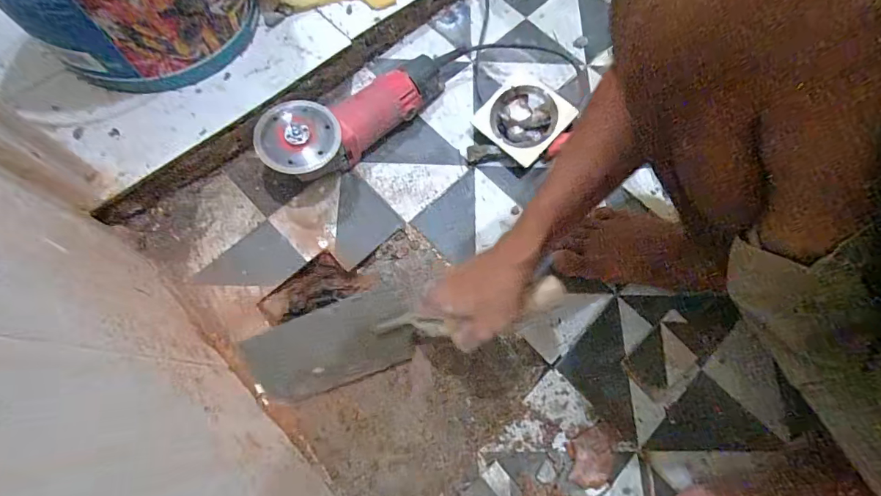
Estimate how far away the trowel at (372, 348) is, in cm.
47.3
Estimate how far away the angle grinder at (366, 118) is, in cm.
54.1
